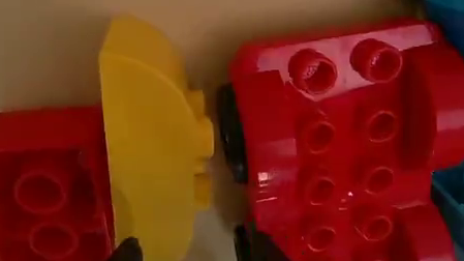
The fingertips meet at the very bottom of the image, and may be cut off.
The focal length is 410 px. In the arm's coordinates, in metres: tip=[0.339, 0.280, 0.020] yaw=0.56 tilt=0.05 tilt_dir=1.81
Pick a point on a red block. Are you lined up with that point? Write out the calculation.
Red block: at (45, 219)
Spot straight below the gripper: (196, 233)
Gap right in the picture ≈ -0.038 m
Gap up in the picture ≈ 0.005 m
Picture right, in the arm's axes = (cos(yaw), sin(yaw)) = (cos(0.56), sin(0.56)) = (0.847, 0.531)
Picture up, in the arm's axes = (-sin(yaw), cos(yaw)) = (-0.531, 0.847)
Move = gap right × picture right + gap up × picture up = -0.038 × (0.847, 0.531) + 0.005 × (-0.531, 0.847) = (-0.035, -0.016) m
Goal = tip + move = (0.339, 0.280) + (-0.035, -0.016) = (0.304, 0.264) m
Distance to move = √((-0.035)² + (-0.016)²) = 0.038 m
Lined up (within 0.02 m)? 0.038 ≥ 0.02, so no
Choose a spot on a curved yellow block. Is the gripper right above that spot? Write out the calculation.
Curved yellow block: at (151, 147)
Spot straight below the gripper: (196, 233)
Gap right in the picture ≈ -0.010 m
Gap up in the picture ≈ 0.025 m
Picture right, in the arm's axes = (cos(yaw), sin(yaw)) = (cos(0.56), sin(0.56)) = (0.847, 0.531)
Picture up, in the arm's axes = (-sin(yaw), cos(yaw)) = (-0.531, 0.847)
Move = gap right × picture right + gap up × picture up = -0.010 × (0.847, 0.531) + 0.025 × (-0.531, 0.847) = (-0.022, 0.016) m
Goal = tip + move = (0.339, 0.280) + (-0.022, 0.016) = (0.317, 0.296) m
Distance to move = √((-0.022)² + 0.016²) = 0.027 m
Lined up (within 0.02 m)? 0.027 ≥ 0.02, so no
